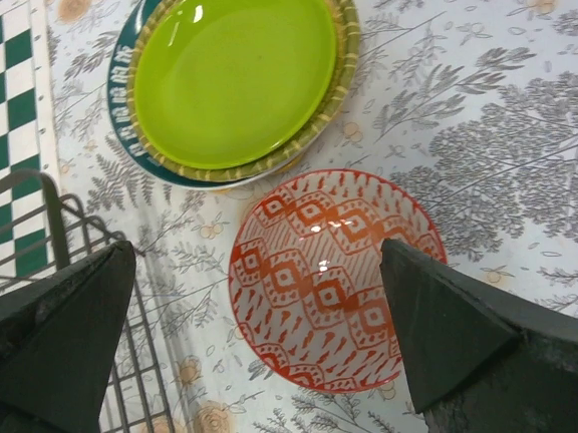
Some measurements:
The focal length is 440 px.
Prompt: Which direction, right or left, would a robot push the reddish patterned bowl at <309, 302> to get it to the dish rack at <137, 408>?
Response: left

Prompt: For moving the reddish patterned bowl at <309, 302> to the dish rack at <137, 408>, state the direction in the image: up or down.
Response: down

